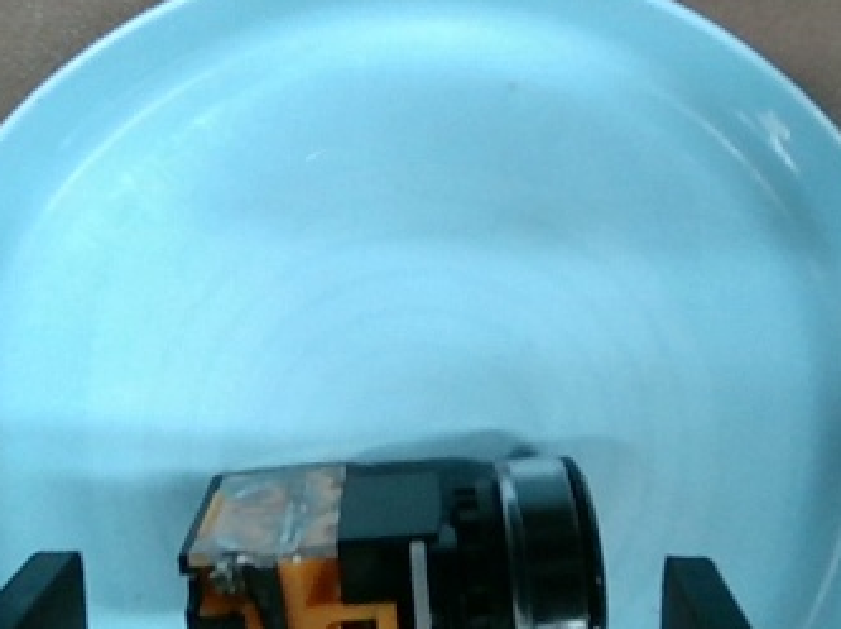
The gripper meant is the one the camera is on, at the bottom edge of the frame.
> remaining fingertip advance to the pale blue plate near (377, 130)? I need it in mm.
14 mm
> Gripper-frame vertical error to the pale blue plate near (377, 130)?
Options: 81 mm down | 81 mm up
81 mm up
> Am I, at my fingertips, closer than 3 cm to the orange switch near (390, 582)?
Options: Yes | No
Yes
